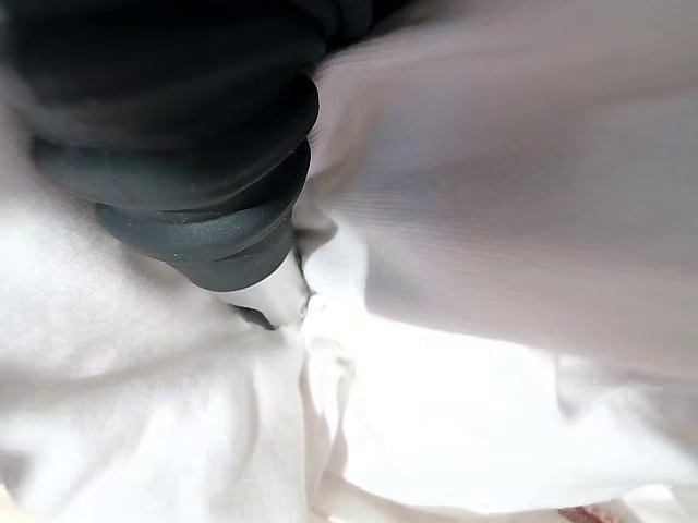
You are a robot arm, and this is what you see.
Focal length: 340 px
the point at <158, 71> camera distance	5 cm
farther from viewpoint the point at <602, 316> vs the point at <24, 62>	the point at <602, 316>
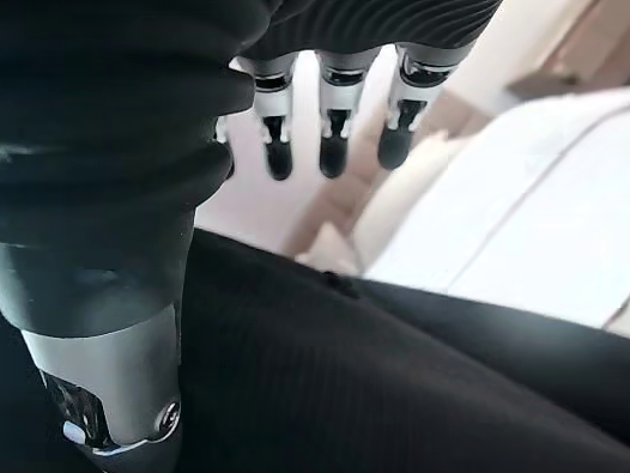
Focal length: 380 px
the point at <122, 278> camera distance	7 cm
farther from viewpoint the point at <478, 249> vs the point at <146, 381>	the point at <478, 249>
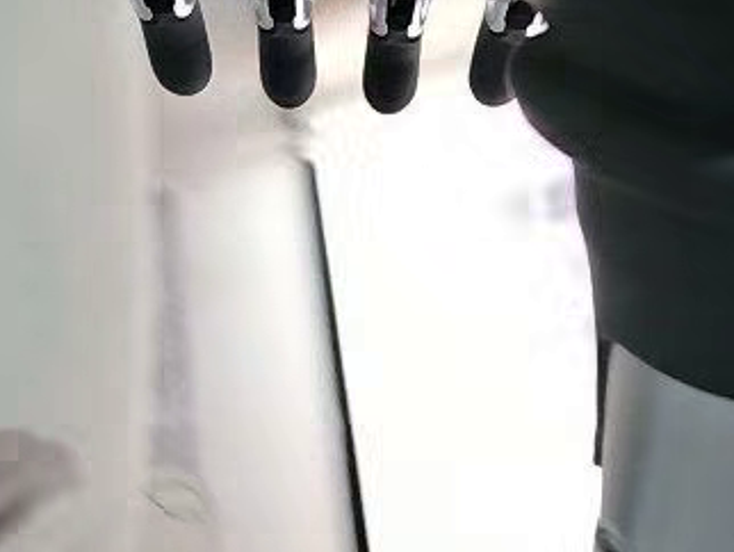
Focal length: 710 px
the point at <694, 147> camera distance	6 cm
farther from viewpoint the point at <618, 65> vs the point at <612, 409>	the point at <612, 409>
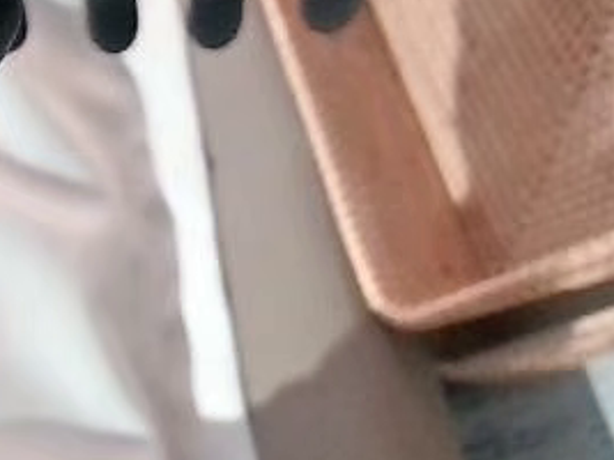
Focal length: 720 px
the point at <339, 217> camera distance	37 cm
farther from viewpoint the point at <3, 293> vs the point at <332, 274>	the point at <332, 274>
